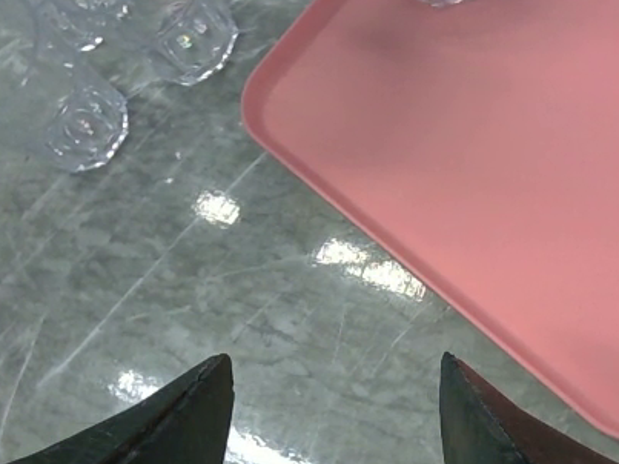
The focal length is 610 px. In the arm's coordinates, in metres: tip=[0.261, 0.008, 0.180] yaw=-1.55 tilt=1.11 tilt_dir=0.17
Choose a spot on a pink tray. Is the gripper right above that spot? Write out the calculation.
Pink tray: pixel (532, 139)
Going straight down, the gripper lands at: (444, 401)
Error right in the image ≈ 0.052 m
Error up in the image ≈ 0.137 m
Image right, in the arm's axes = (cos(yaw), sin(yaw)) = (cos(-1.55), sin(-1.55)) = (0.021, -1.000)
Image up, in the arm's axes = (-sin(yaw), cos(yaw)) = (1.000, 0.021)
Move = error right × image right + error up × image up = 0.052 × (0.021, -1.000) + 0.137 × (1.000, 0.021) = (0.138, -0.049) m
Goal = tip + move = (0.261, 0.008) + (0.138, -0.049) = (0.399, -0.041) m
Length of the move = √(0.138² + (-0.049)²) = 0.146 m
Lined up (within 0.02 m)? 0.146 ≥ 0.02, so no
